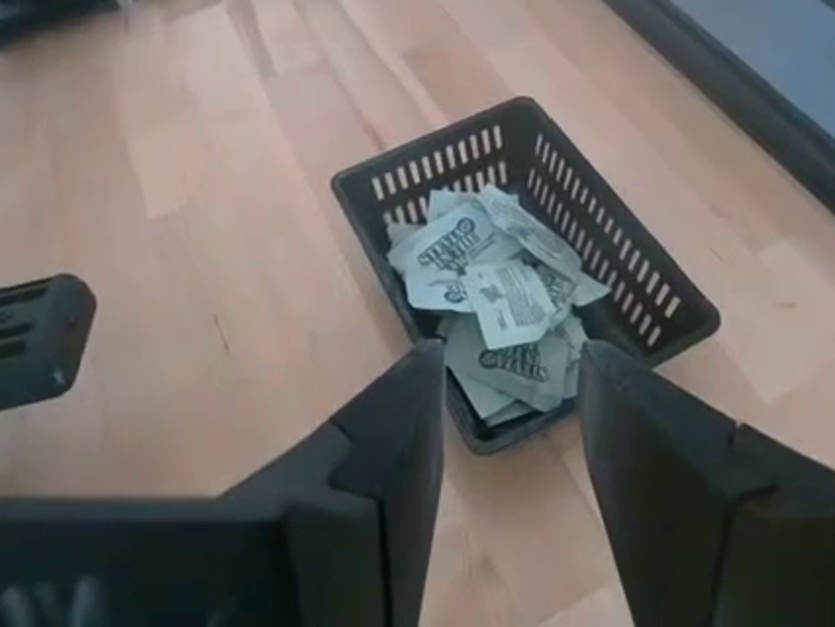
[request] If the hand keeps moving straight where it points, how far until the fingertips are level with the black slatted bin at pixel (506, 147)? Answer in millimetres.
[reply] Around 248 mm
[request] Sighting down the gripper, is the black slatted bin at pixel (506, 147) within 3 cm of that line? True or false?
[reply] True
